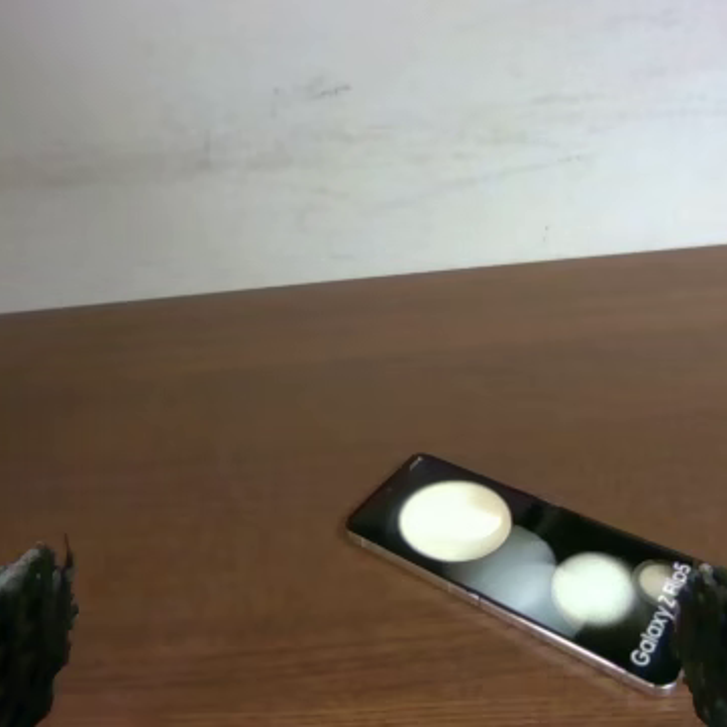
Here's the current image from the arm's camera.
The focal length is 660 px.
### Depth reading at the phone at (568, 576)? Reply in plain English.
The depth is 30.0 cm.

### Please tell me how long the phone at (568, 576) is. Reply in plain English.
Around 15.8 cm long.

